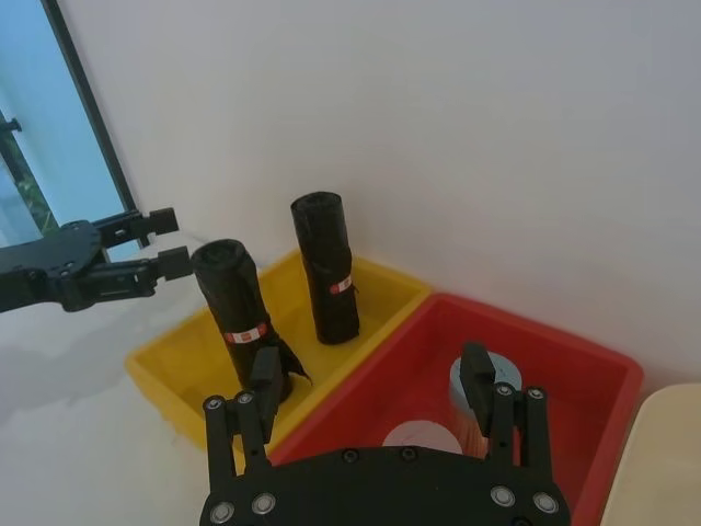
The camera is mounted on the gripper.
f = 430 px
Operator: What distance is the spot at pixel x=347, y=52 from the camera at (m)?
Robot: 0.378
Operator: nearer the camera? the spot at pixel x=468, y=150 or the spot at pixel x=313, y=172
Robot: spot at pixel x=468, y=150
Operator: ok so the spot at pixel x=141, y=157 and the spot at pixel x=635, y=381, which one is further away from the camera in this shot
Robot: spot at pixel x=141, y=157
Operator: Who is nearer to the camera, the spot at pixel x=371, y=385 or the spot at pixel x=485, y=505?
Robot: spot at pixel x=485, y=505
Operator: The spot at pixel x=313, y=172 from the spot at pixel x=635, y=381, distance (m)?
Robot: 0.354
Operator: Calculate the distance from the spot at pixel x=371, y=385 to the spot at pixel x=485, y=505. (in m)
Robot: 0.258
